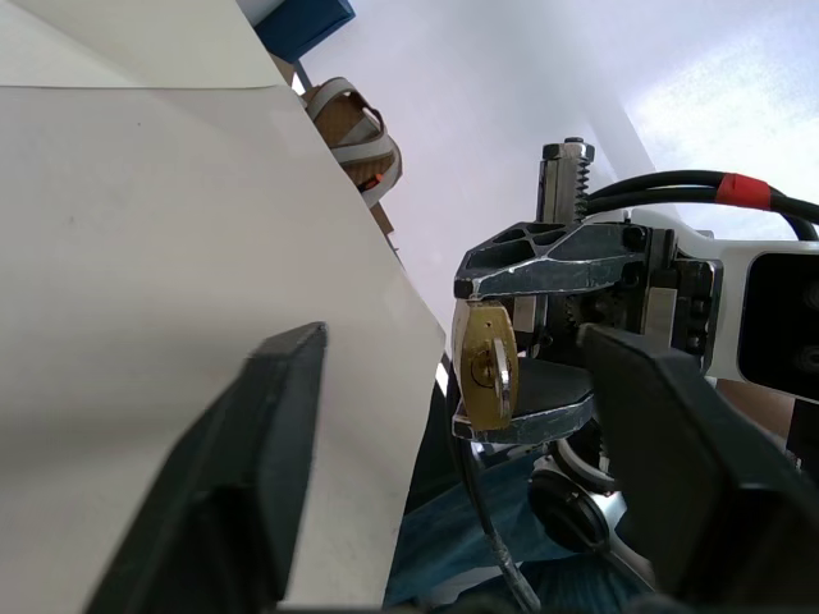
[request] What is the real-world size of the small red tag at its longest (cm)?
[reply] 1.5 cm
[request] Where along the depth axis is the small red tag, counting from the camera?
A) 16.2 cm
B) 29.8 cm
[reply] A
